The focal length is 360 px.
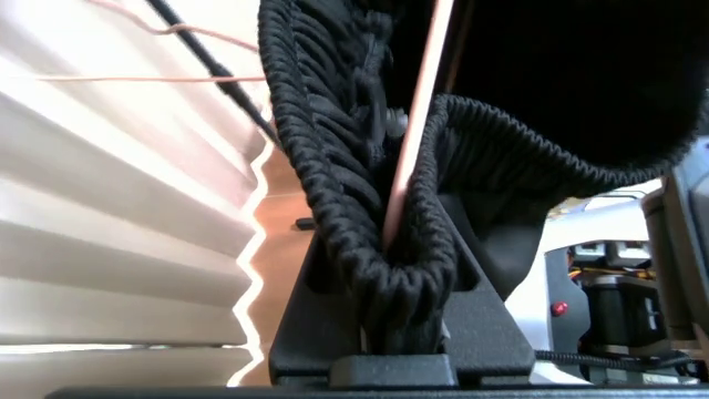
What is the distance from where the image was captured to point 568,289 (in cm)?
86.8

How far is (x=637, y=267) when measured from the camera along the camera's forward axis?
2.766 feet

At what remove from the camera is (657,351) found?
0.772 metres

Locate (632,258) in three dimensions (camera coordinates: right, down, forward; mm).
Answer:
(673, 141, 850)

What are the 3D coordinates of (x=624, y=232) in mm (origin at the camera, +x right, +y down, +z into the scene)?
(661, 78, 859)

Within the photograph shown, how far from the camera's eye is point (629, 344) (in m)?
0.797

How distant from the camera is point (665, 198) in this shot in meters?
0.360

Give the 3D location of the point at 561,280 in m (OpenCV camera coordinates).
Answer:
(0.518, 0.199, 0.878)

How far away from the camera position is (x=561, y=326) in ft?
2.749

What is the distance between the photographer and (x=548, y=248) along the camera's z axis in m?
0.890

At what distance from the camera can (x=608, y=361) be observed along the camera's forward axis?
77.7 cm

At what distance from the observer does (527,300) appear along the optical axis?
0.862 meters
